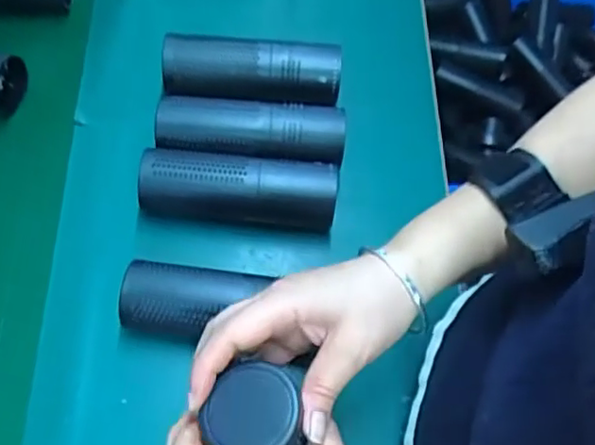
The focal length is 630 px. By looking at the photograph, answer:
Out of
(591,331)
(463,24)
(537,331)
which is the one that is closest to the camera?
(591,331)

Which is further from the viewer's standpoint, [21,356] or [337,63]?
[21,356]

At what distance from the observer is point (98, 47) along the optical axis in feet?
2.07

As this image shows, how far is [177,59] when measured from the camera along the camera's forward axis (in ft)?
1.91

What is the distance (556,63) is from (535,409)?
111.8 cm

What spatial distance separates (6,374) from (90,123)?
12.44 inches

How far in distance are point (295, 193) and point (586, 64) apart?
3.260ft

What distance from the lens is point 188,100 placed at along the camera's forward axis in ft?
1.83

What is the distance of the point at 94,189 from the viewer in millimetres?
576

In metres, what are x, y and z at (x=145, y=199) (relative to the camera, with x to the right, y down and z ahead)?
(-0.128, -0.020, 0.533)

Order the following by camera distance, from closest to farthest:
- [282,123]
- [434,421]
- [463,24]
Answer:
[434,421] < [282,123] < [463,24]

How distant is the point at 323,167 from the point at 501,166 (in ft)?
0.64

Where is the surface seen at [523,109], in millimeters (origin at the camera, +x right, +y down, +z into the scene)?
(421, -210, 1176)

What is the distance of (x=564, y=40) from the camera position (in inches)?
49.85

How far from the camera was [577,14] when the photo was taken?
1446 millimetres

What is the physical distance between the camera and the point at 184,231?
556mm

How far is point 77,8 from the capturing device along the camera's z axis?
65.3 centimetres

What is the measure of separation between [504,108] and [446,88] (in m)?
0.12

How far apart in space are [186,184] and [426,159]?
1.272 feet

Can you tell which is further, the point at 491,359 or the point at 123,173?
the point at 123,173

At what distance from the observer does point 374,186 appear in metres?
0.81

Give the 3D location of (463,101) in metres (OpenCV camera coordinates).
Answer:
(0.306, -0.224, 1.166)

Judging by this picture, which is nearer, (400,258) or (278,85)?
(400,258)
